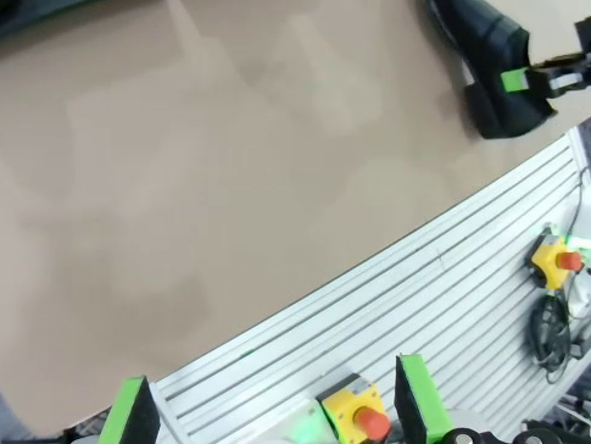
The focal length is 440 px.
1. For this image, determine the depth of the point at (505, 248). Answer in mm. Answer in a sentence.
Relative to the camera, the point at (505, 248) sits at a depth of 760 millimetres.
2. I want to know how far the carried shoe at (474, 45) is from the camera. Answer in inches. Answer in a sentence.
The carried shoe at (474, 45) lies at roughly 18.6 inches from the camera.
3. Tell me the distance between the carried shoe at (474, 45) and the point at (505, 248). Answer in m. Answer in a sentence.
A straight line from the carried shoe at (474, 45) to the point at (505, 248) would be 0.424 metres long.
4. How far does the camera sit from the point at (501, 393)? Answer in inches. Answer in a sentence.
From where the picture was taken, the point at (501, 393) is about 30.3 inches away.
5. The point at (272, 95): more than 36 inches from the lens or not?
No
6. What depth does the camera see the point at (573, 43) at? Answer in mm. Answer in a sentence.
The point at (573, 43) is at a depth of 671 millimetres.
